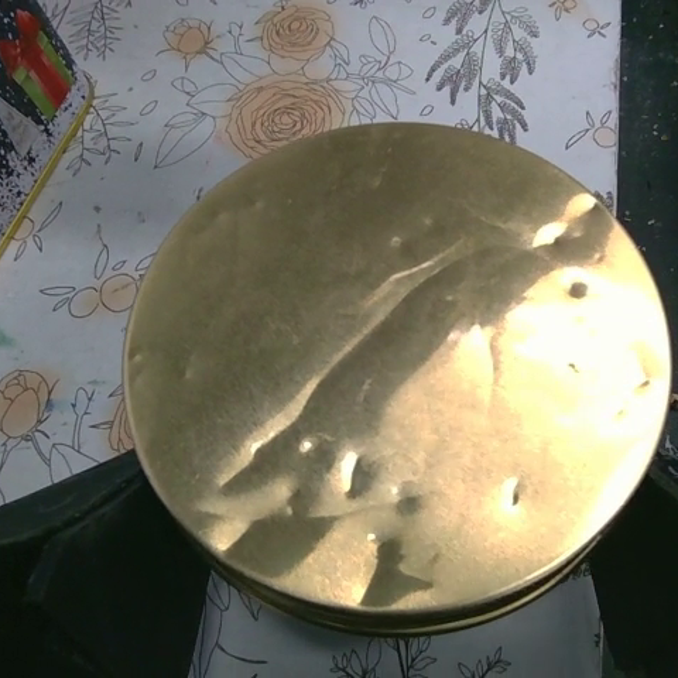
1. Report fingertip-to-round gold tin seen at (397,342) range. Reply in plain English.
It measures 6.3cm.
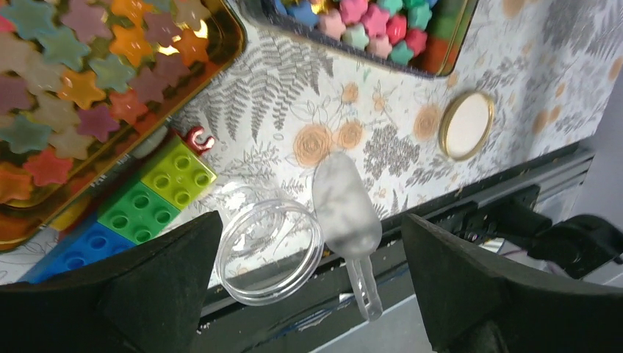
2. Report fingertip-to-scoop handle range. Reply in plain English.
It measures 22.5cm.
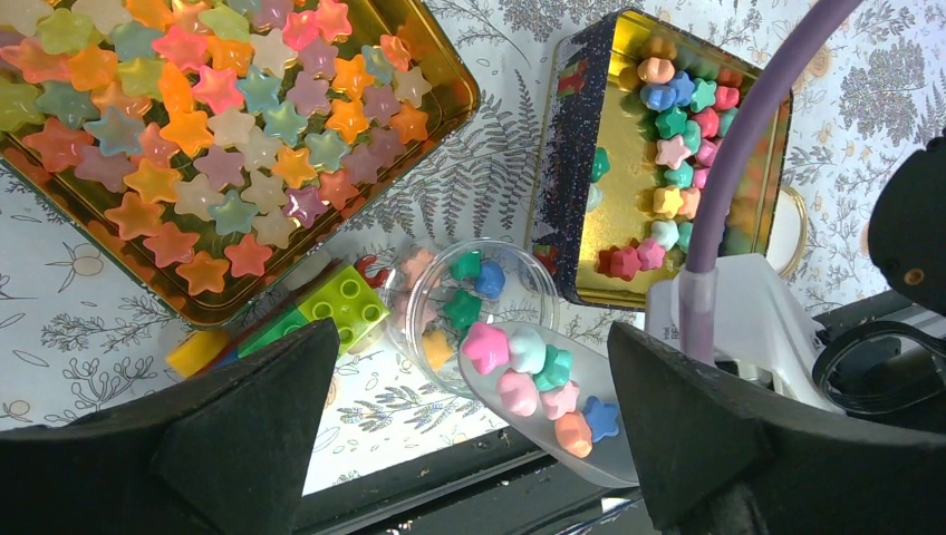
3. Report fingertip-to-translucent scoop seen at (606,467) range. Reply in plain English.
It measures 12.7cm.
